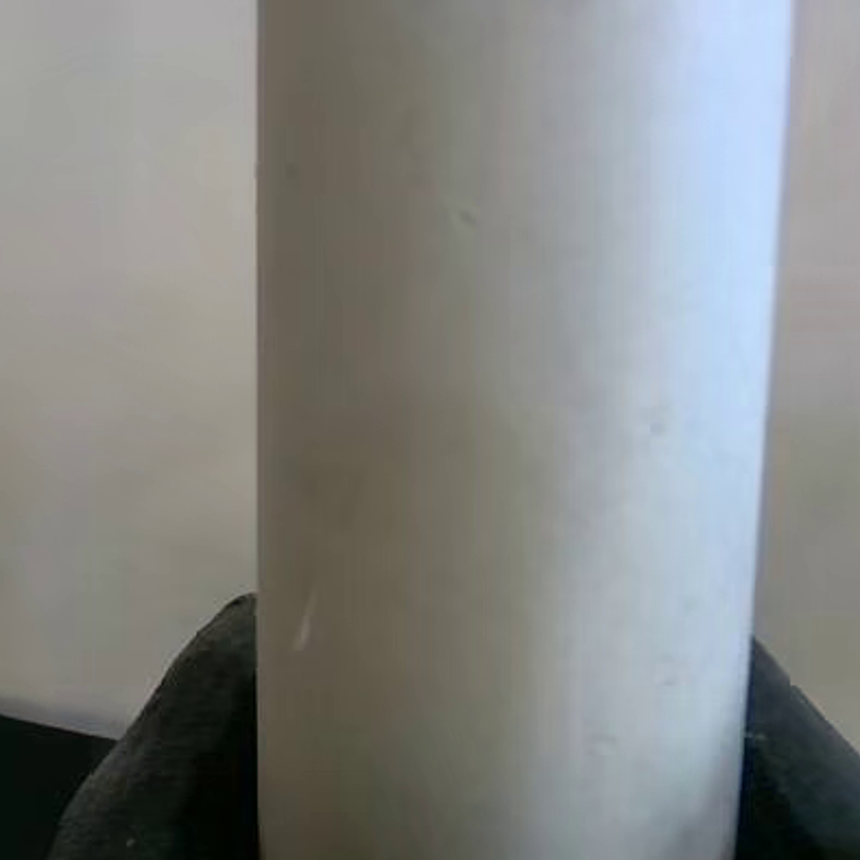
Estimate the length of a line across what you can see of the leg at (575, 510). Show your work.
Actual span ≈ 3.5 cm
Endpoints: (258, 510), (758, 510)
Apparent span = 758 − 258 = 500 px
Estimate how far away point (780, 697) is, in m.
0.070
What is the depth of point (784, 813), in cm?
6.1
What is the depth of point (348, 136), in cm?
5.6
